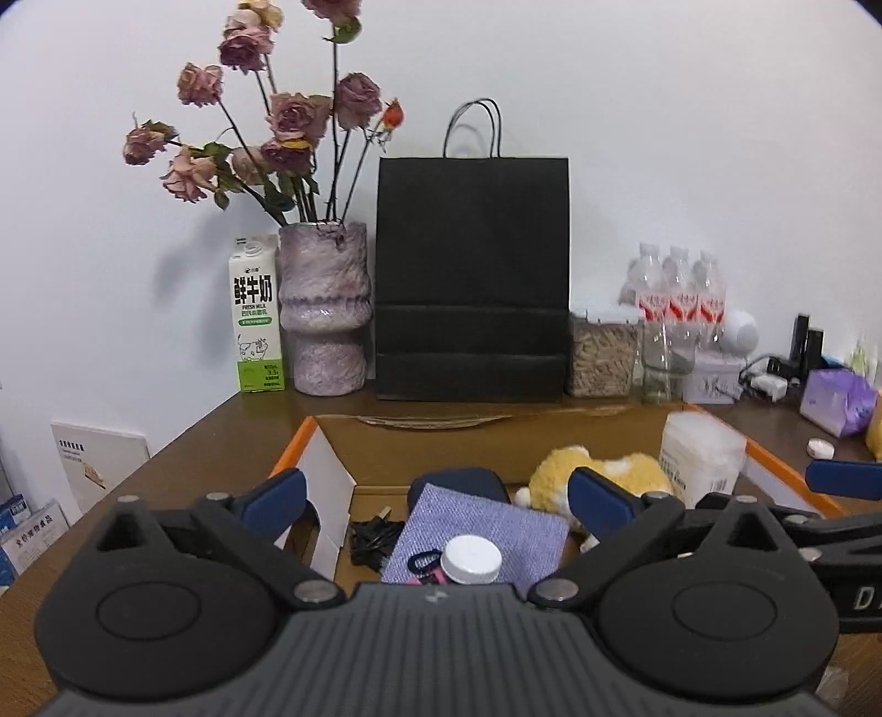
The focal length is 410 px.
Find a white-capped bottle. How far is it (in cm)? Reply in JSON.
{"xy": [471, 558], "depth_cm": 18.7}
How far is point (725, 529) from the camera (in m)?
0.070
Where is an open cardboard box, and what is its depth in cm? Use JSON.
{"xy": [325, 469], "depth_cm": 29.1}
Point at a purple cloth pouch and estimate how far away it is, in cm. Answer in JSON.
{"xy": [496, 524], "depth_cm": 23.6}
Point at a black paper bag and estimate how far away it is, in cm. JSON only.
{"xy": [471, 276], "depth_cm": 52.8}
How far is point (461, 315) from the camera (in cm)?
54.0
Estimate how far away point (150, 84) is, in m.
0.547
